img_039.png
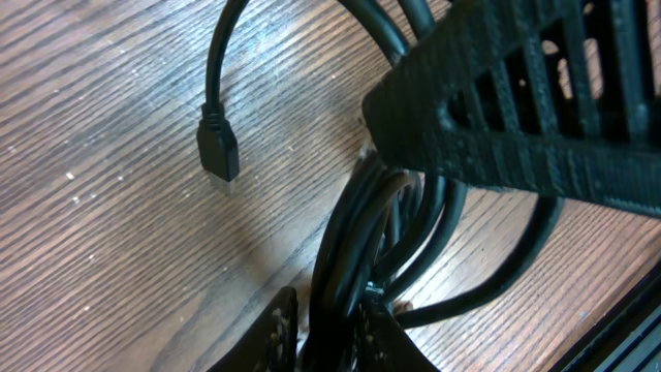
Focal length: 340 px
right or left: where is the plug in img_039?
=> left
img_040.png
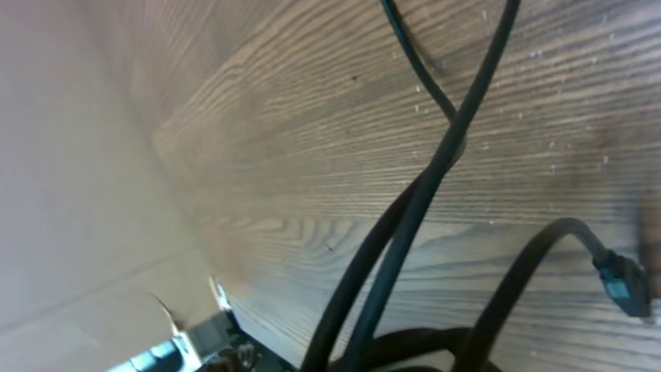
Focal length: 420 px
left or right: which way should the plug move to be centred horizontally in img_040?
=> left
